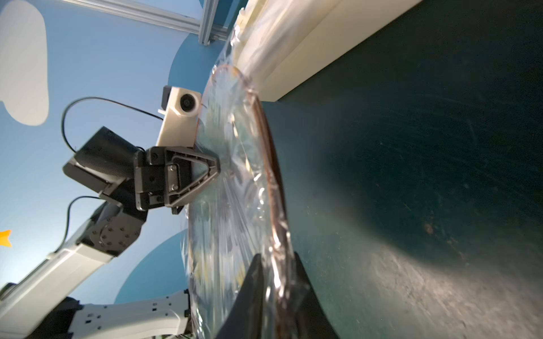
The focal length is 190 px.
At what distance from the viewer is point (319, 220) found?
0.228m

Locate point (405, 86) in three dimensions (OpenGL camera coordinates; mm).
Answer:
(101, 54, -142)

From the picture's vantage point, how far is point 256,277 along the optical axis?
7.7 cm

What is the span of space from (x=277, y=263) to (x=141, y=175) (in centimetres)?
19.3

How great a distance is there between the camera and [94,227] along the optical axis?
0.865 feet

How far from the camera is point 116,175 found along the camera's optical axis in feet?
0.814

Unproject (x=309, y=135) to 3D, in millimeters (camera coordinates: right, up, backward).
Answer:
(51, 34, -246)

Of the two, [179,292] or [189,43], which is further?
[189,43]

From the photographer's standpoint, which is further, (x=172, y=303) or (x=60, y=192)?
(x=60, y=192)

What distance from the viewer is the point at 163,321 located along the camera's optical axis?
1.289 ft

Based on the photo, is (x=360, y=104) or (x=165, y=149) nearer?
(x=360, y=104)

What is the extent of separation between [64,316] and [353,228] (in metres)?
0.503

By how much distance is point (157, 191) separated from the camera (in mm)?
213

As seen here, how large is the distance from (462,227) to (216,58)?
83.3 centimetres

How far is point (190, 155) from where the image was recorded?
0.204 metres

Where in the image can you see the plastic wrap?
(235,187)

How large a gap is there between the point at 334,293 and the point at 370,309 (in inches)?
1.72

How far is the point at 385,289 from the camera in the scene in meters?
0.158
